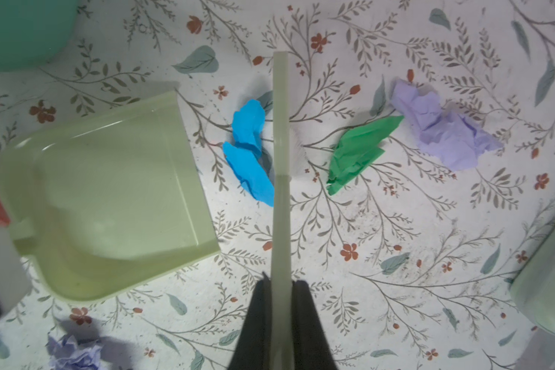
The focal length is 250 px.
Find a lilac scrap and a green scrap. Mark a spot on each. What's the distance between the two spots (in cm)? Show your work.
Lilac scrap: at (451, 137), depth ≈ 21.4 cm
Green scrap: at (357, 152), depth ≈ 21.0 cm
Offset across the image ≈ 8.3 cm
Depth offset = 21.4 − 21.0 = 0.4 cm
Total distance = √(offset across the image² + depth offset²) = √(8.3² + 0.4²) = 8.3 cm
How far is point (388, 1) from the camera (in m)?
0.20
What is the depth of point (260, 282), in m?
0.09
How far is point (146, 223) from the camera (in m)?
0.21
